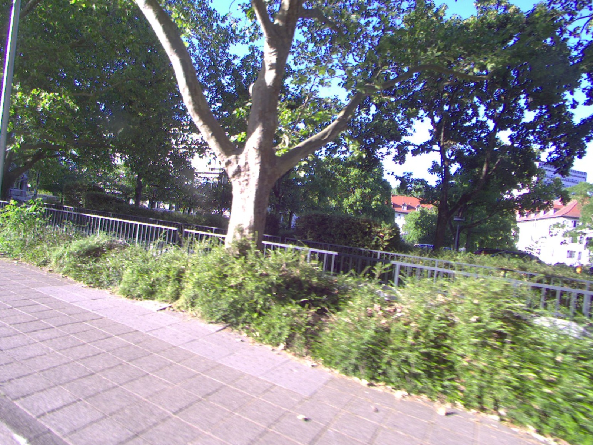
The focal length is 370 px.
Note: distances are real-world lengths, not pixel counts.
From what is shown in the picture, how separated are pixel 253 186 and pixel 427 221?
65.4m

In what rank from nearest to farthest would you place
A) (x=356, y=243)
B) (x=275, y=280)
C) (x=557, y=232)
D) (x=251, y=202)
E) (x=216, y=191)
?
(x=275, y=280)
(x=251, y=202)
(x=356, y=243)
(x=216, y=191)
(x=557, y=232)

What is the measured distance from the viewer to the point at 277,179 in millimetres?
5628

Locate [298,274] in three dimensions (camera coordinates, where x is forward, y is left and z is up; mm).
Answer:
(5038, -18, -693)

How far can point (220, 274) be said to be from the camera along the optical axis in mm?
4753

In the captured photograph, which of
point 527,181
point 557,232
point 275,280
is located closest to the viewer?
point 275,280

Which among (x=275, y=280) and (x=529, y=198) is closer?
(x=275, y=280)

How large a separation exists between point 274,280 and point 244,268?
0.52 metres

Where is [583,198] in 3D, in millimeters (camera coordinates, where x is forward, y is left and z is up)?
(63322, -47300, 3828)

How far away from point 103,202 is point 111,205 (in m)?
1.20

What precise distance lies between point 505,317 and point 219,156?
413 centimetres

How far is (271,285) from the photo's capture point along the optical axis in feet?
15.1

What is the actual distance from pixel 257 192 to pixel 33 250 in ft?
17.4

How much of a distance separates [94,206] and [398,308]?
58.0 ft

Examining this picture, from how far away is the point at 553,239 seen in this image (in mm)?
82543

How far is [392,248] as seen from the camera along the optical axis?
1147cm

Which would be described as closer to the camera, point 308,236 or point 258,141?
point 258,141

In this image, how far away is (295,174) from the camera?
285 inches

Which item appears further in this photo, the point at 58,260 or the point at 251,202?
the point at 58,260

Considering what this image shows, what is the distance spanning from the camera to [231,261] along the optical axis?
511cm

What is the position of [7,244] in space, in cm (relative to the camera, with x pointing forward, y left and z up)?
(753, 622, -46)

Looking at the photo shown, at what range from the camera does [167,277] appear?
5.33 meters

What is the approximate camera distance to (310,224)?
12408mm
